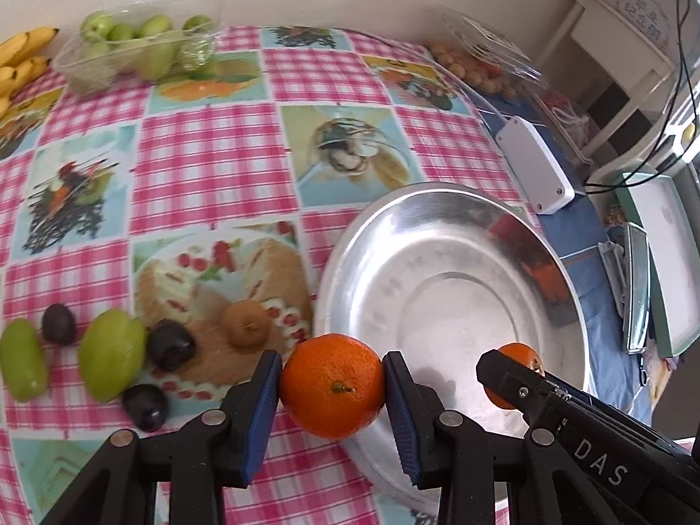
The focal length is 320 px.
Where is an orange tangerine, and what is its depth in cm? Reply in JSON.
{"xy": [332, 394], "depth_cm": 9.8}
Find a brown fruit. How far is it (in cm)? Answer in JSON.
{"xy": [244, 323], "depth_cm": 15.8}
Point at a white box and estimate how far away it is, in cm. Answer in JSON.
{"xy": [535, 166], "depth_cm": 27.5}
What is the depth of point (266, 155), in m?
0.230
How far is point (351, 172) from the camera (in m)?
0.242
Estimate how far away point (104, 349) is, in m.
0.125
